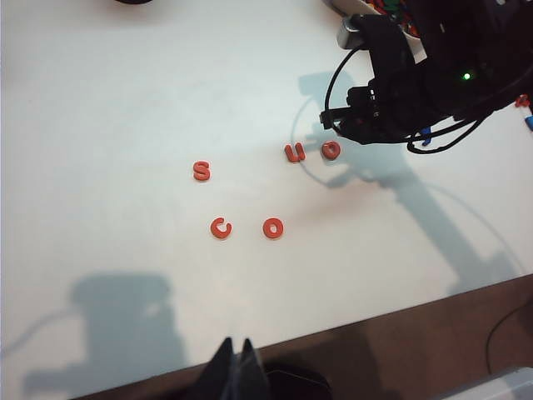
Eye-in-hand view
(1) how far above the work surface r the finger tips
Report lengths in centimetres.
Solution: 33.4
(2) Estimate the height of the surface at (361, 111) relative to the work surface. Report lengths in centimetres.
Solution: 13.0
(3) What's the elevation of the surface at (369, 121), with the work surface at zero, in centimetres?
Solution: 12.5
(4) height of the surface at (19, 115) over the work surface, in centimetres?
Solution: 0.0
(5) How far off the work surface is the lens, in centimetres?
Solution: 43.5
